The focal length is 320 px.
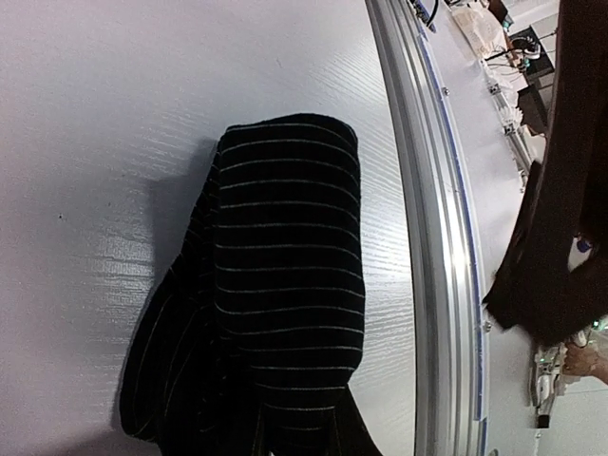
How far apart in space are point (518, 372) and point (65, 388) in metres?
0.479

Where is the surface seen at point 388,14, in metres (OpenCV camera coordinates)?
(0.100, -0.222, 0.288)

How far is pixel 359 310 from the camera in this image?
0.078m

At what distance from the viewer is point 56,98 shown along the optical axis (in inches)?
3.25

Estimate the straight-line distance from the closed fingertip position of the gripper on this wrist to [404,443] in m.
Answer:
0.129

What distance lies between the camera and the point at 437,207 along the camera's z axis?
225mm

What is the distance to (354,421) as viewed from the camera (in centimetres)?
6.7

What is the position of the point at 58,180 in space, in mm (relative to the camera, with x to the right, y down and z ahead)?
(-72, -13, 80)

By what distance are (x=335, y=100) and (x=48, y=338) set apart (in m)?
0.185

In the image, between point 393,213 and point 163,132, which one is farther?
point 393,213

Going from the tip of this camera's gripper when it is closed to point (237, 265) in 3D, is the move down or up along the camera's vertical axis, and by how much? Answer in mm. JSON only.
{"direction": "up", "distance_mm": 42}

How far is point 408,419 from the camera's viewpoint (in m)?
0.168

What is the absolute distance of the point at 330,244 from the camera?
0.251ft

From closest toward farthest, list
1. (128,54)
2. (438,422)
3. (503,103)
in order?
1. (128,54)
2. (438,422)
3. (503,103)

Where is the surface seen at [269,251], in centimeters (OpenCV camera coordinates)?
(-0.6, 0.7, 7.5)

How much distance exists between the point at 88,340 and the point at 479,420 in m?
0.291

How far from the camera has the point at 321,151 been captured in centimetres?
7.8

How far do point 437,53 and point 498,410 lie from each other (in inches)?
17.38

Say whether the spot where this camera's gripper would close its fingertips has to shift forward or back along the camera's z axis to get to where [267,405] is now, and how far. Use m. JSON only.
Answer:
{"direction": "back", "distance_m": 0.023}

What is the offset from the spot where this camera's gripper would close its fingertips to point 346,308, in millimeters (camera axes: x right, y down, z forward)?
(13, -32, -18)

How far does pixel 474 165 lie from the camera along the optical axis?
325 mm

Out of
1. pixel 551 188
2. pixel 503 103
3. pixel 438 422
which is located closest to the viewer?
pixel 551 188

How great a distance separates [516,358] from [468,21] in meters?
0.739

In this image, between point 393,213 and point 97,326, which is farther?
point 393,213

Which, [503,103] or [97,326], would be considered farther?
[503,103]

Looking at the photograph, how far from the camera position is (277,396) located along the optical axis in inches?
2.73

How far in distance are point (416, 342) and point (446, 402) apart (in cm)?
5.7
